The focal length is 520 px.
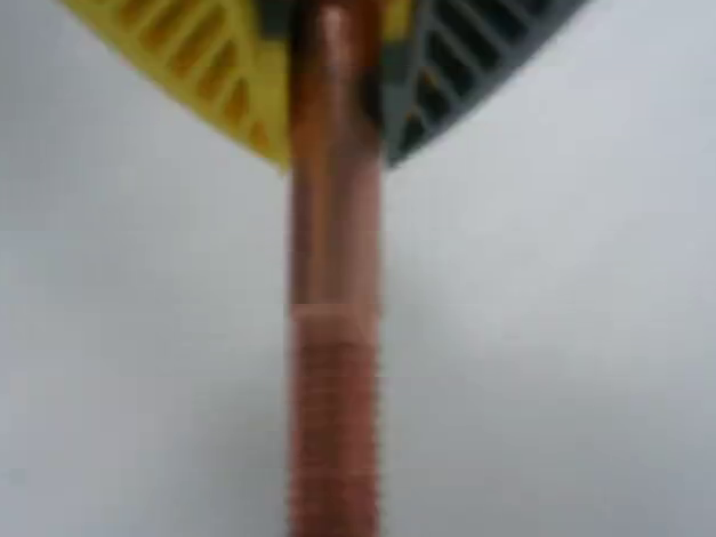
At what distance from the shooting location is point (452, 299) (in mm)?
171

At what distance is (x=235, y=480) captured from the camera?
209mm

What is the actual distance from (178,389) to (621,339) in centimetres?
15.6

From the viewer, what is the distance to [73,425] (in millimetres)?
210

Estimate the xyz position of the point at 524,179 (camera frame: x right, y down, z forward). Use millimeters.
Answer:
(49, -26, 156)

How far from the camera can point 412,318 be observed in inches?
6.89

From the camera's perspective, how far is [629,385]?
0.568ft

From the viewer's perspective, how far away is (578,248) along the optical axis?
16.1 cm

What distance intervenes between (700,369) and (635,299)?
0.032 meters

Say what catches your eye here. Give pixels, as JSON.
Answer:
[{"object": "copper bolt", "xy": [335, 290]}]

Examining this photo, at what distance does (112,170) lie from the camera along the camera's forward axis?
17.0cm

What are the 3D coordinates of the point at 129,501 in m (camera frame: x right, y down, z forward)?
(-0.097, 0.098, 0.220)

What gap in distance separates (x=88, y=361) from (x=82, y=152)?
80 mm

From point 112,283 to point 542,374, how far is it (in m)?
0.153

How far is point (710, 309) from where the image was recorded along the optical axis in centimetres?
16.1
